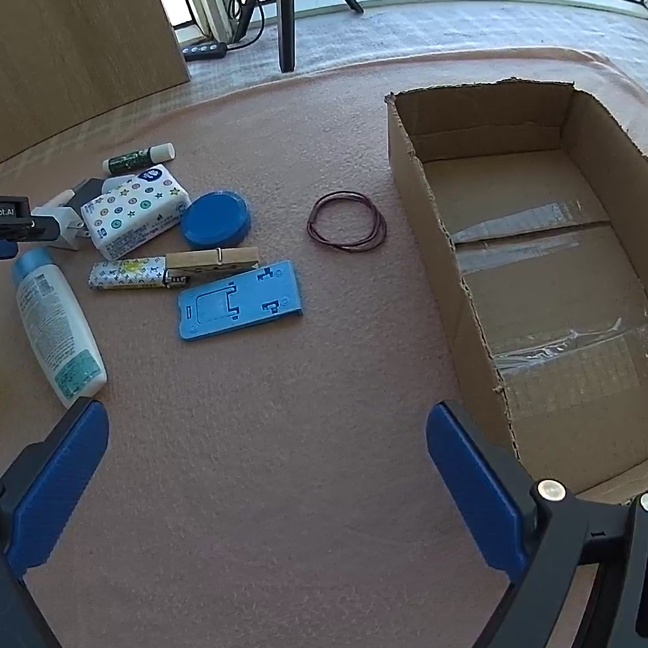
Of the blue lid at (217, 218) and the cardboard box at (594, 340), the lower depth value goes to the cardboard box.
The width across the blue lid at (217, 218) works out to 5.0 centimeters.
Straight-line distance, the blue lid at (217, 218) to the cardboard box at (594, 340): 25.9 centimeters.
